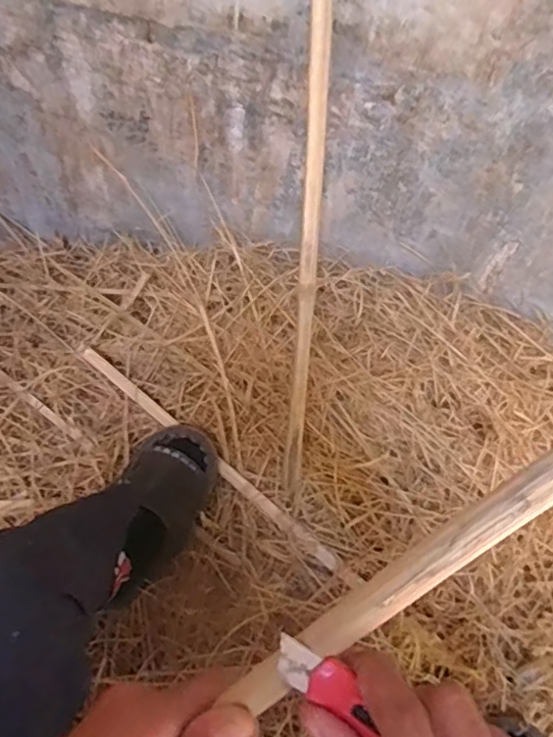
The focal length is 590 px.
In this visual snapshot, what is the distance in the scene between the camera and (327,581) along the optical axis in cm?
85.2

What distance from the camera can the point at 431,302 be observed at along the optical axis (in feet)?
2.961

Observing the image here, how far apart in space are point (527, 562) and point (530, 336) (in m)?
0.332

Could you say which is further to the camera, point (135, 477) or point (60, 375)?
point (60, 375)

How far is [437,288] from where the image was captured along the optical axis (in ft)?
2.967

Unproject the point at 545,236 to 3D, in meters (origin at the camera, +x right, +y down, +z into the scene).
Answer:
(0.368, -0.180, 0.815)

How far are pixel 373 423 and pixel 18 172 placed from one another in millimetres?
731

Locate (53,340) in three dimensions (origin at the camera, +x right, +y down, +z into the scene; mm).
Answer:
(-387, -48, 1026)

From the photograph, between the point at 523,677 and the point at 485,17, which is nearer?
the point at 485,17

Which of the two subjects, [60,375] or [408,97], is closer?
[408,97]

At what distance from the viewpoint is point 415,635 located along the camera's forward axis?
78.8cm

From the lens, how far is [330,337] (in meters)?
0.918

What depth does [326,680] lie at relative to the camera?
259 millimetres

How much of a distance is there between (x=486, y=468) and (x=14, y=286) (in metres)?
0.854

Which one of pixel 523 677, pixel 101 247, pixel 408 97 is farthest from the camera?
pixel 101 247

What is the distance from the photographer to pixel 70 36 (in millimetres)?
790

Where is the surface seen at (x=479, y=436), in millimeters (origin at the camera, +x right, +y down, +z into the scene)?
(297, 100, 867)

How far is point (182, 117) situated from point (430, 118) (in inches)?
13.45

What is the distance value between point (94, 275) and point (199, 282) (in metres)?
0.226

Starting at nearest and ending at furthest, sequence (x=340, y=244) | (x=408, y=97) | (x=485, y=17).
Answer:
1. (x=485, y=17)
2. (x=408, y=97)
3. (x=340, y=244)

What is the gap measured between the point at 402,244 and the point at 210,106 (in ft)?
1.126

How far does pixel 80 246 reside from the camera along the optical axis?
1.099 meters

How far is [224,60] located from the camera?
2.463ft
